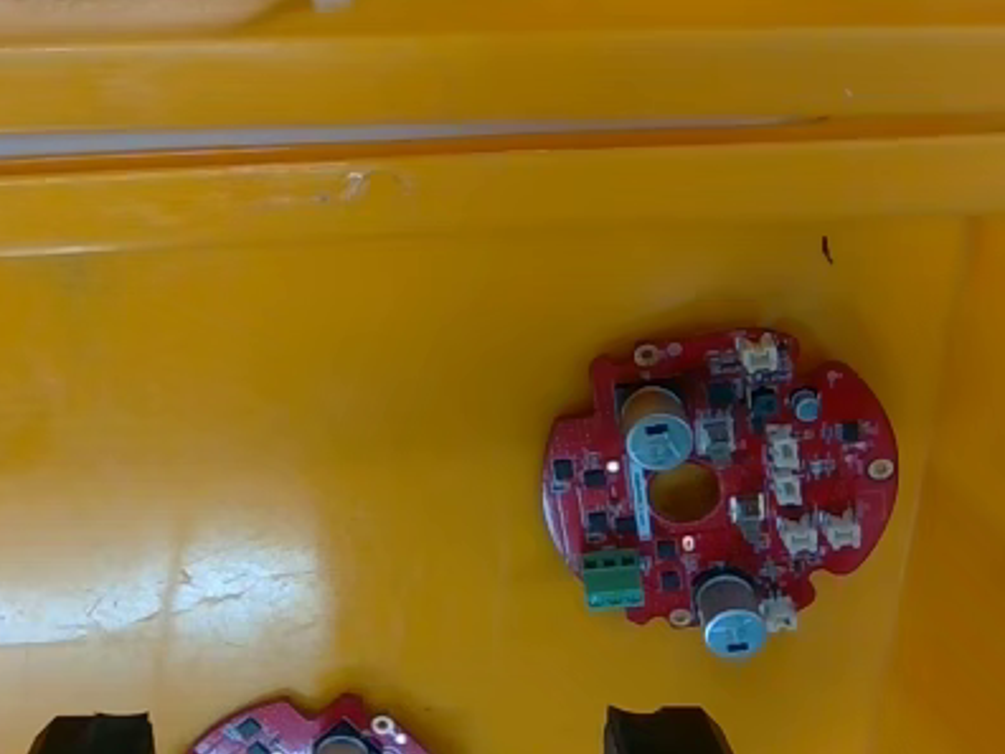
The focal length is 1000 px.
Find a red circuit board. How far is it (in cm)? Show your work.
Location: (777, 476)
Endpoints: (544, 478), (897, 478)
Size in the image = 897 − 544 = 353 px
Physical size ≈ 9.1 cm
Depth = focal length × physical size / size in the image = 1000 × 9.1 / 353 = 25.8 cm
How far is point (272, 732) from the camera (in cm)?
29.3
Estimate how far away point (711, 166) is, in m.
0.173
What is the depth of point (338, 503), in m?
0.271
